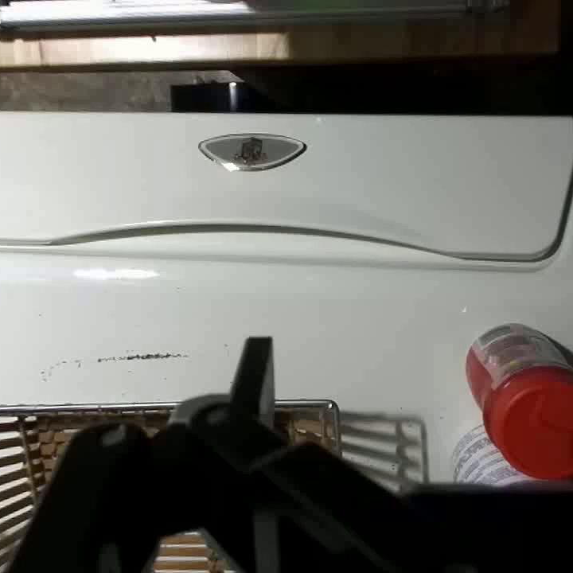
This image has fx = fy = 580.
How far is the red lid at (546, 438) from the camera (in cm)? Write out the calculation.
True span ≈ 7.1 cm
Endpoints: (519, 372), (563, 478)
Span in pixels = √((563 − 519)² + (478 − 372)²) = 115 px
Depth = focal length × true span ÷ span in pixels = 580 × 7.1 ÷ 115 = 35.8 cm
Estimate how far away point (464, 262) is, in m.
0.497
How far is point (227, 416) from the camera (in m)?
0.115
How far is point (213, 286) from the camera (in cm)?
51.4
